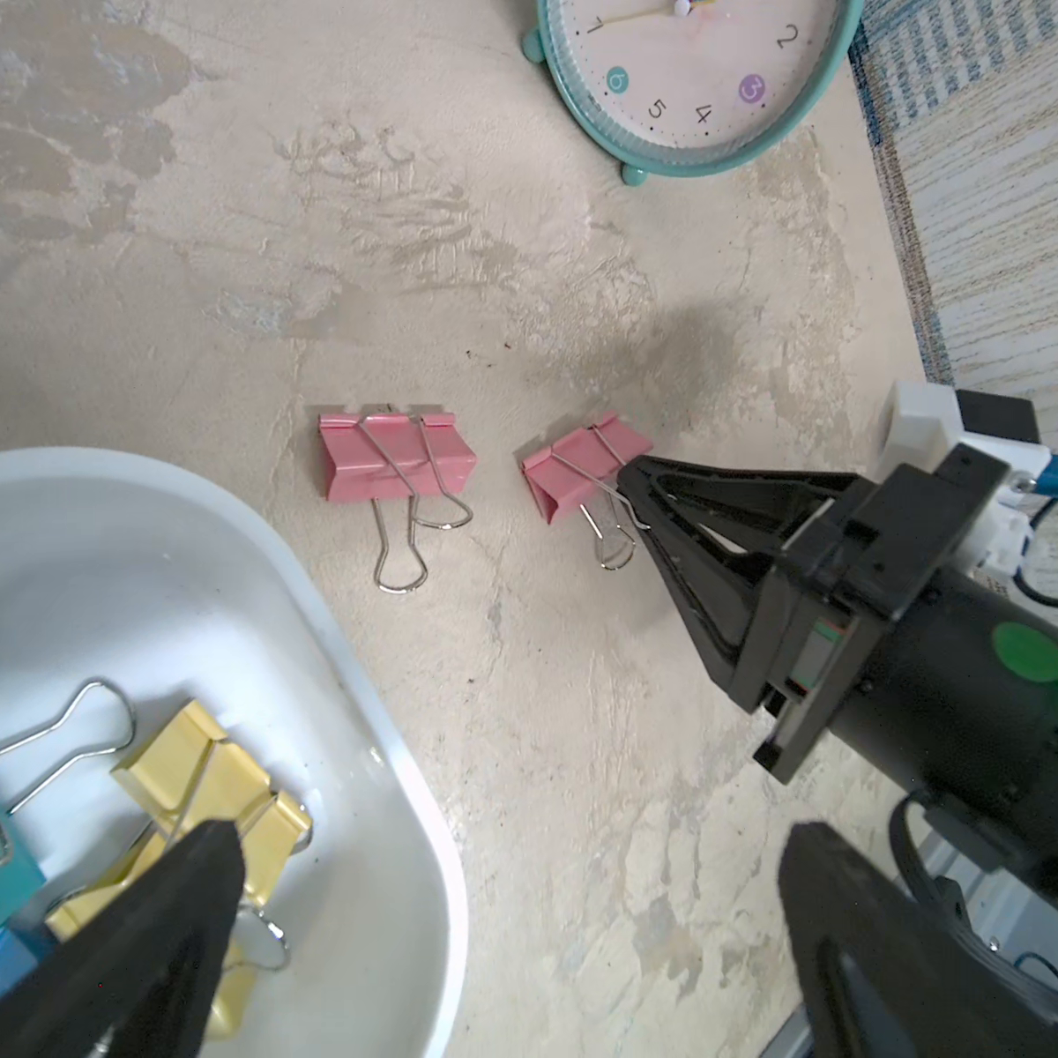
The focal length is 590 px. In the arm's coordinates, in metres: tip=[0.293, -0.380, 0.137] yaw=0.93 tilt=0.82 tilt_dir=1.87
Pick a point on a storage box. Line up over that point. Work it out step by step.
Storage box: at (376, 733)
Going straight down, the gripper lands at: (394, 774)
Offset right in the image ~ -0.004 m
Offset up in the image ~ 0.009 m
Image right, in the arm's axes = (cos(yaw), sin(yaw)) = (cos(0.93), sin(0.93)) = (0.598, 0.802)
Image up, in the arm's axes = (-sin(yaw), cos(yaw)) = (-0.802, 0.598)
Move = offset right * image right + offset up * image up = -0.004 * (0.598, 0.802) + 0.009 * (-0.802, 0.598) = (-0.010, 0.002) m
Target = tip + move = (0.293, -0.380) + (-0.010, 0.002) = (0.283, -0.378) m
Distance to move = sqrt((-0.010)**2 + 0.002**2) = 0.010 m
Lined up before the move (within 0.02 m)? 0.010 < 0.02, so yes
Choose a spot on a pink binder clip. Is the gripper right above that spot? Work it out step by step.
Pink binder clip: at (570, 460)
Going straight down, the gripper lands at: (394, 774)
Offset right in the image ~ 0.091 m
Offset up in the image ~ 0.095 m
Image right, in the arm's axes = (cos(yaw), sin(yaw)) = (cos(0.93), sin(0.93)) = (0.598, 0.802)
Image up, in the arm's axes = (-sin(yaw), cos(yaw)) = (-0.802, 0.598)
Move = offset right * image right + offset up * image up = 0.091 * (0.598, 0.802) + 0.095 * (-0.802, 0.598) = (-0.022, 0.130) m
Target = tip + move = (0.293, -0.380) + (-0.022, 0.130) = (0.271, -0.250) m
Distance to move = sqrt((-0.022)**2 + 0.130**2) = 0.132 m
Lined up (within 0.02 m)? 0.132 >= 0.02, so no
